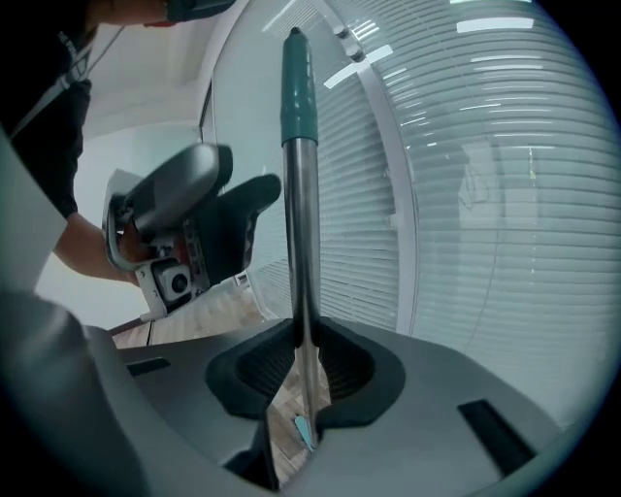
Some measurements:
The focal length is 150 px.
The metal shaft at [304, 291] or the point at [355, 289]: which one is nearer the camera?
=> That's the metal shaft at [304, 291].
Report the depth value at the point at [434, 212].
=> I'd say 20.5 centimeters.
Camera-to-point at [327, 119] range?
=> Approximately 28.0 centimeters.
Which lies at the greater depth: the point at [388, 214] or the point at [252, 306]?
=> I'd go with the point at [252, 306].
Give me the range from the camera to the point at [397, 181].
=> Roughly 23.1 centimeters.
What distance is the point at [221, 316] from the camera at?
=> Roughly 121.5 centimeters.
